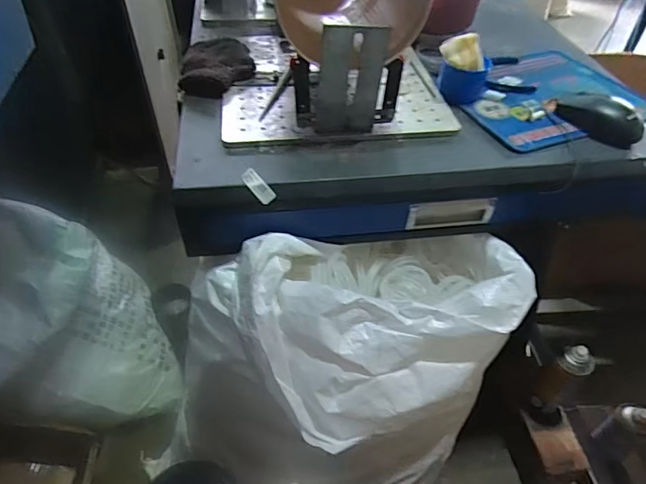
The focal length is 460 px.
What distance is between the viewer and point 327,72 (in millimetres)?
497

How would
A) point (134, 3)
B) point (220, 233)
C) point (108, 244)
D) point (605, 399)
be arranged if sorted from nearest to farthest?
point (220, 233) → point (134, 3) → point (605, 399) → point (108, 244)

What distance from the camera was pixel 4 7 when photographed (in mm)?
584

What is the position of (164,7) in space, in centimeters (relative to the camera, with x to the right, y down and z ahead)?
(-44.5, -65.9, 128.3)

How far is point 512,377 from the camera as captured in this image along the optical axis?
956 millimetres

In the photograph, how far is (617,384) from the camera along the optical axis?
1.241 metres

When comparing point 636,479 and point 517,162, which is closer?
point 517,162

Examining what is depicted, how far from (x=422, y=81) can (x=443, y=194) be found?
0.643ft

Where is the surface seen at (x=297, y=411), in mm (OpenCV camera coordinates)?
(-27, 180, 486)

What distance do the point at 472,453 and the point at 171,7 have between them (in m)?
1.388

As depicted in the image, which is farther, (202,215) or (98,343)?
(98,343)

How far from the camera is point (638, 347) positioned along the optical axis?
1272 mm

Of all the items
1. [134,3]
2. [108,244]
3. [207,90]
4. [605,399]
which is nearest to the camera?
[207,90]

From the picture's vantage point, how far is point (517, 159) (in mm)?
542

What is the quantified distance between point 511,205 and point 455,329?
18.5 cm

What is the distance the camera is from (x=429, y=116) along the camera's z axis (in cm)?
58.8

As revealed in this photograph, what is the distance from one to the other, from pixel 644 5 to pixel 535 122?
1.197 metres

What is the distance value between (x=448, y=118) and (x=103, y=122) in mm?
1308

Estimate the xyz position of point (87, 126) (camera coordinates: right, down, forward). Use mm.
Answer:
(-721, -354, 1403)

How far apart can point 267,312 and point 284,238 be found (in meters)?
0.089

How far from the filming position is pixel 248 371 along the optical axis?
0.502 metres

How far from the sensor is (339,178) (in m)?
0.512

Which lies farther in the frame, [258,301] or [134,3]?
[134,3]
